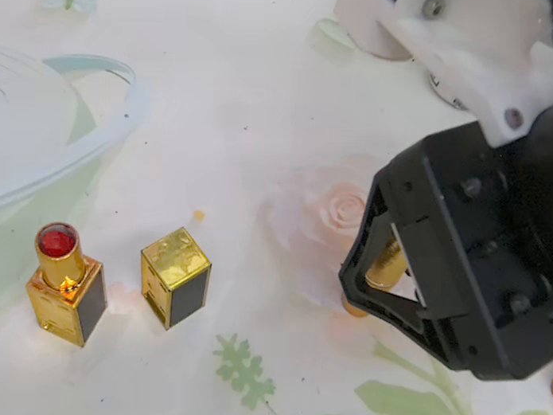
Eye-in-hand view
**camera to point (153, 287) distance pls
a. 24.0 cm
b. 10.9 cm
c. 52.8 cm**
a

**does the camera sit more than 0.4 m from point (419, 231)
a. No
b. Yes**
a

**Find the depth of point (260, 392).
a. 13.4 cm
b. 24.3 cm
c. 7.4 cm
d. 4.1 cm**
b

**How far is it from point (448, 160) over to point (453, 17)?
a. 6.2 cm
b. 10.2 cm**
a

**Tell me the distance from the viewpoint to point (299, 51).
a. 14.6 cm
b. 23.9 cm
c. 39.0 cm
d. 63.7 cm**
c

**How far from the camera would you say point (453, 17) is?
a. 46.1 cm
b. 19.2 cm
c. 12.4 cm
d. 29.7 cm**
b

